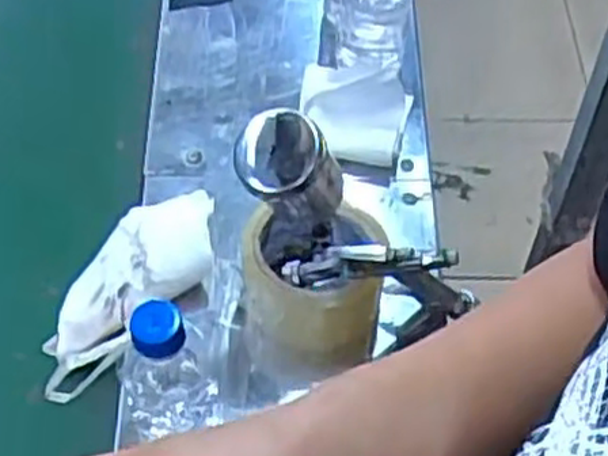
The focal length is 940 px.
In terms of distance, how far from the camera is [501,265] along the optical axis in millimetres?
1660

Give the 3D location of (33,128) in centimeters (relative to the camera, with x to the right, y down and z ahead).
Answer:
(-25.3, -9.3, 88.8)

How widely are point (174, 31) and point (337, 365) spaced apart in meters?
0.38

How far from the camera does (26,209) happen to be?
2.812 feet

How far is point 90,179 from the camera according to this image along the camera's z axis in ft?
2.87

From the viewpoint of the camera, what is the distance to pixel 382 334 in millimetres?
723

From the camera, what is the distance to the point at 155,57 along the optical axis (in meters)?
0.89

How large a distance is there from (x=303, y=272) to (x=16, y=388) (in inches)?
8.95

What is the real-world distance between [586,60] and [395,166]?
1.39m

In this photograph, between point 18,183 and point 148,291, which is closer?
point 148,291

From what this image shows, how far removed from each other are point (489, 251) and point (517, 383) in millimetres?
1329

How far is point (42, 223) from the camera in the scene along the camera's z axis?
838mm

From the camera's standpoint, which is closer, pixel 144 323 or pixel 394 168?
pixel 144 323

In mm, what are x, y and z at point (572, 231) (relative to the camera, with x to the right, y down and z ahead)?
(205, 3, 714)

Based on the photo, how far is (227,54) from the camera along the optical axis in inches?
34.21

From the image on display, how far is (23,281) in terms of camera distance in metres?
0.77

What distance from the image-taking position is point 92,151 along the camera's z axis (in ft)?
2.88

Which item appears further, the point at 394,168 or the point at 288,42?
the point at 288,42

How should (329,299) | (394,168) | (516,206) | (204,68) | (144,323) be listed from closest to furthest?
1. (144,323)
2. (329,299)
3. (394,168)
4. (204,68)
5. (516,206)

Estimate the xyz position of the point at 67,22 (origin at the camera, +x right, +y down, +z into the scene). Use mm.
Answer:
(-243, -210, 981)

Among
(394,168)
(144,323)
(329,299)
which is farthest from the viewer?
(394,168)

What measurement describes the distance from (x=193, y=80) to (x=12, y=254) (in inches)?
8.67

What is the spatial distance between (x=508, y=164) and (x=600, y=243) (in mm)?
1392
